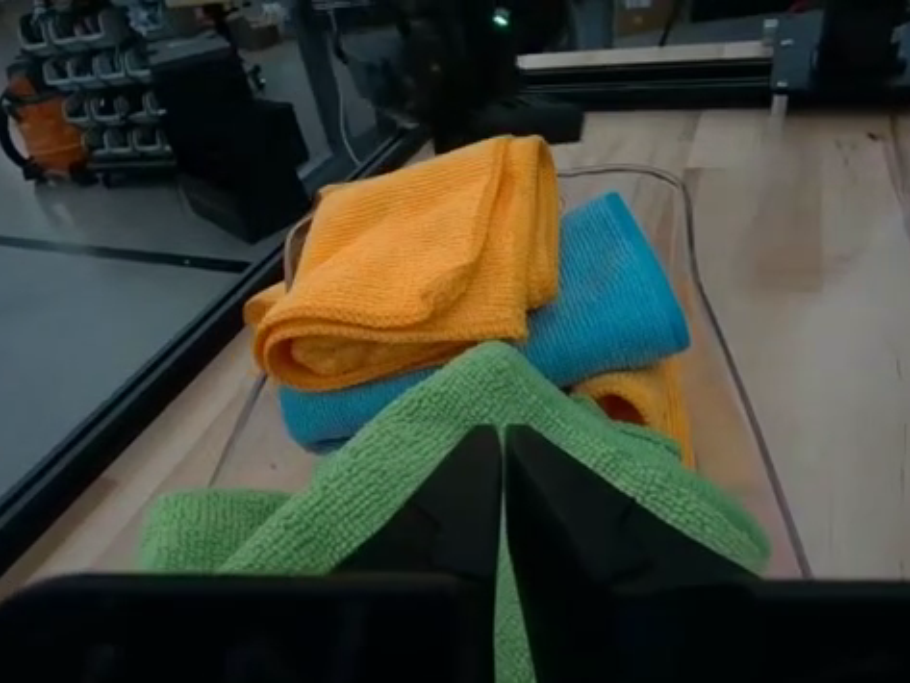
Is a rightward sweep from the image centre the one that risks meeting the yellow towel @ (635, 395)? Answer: Yes
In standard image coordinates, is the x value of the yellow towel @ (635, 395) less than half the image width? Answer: No
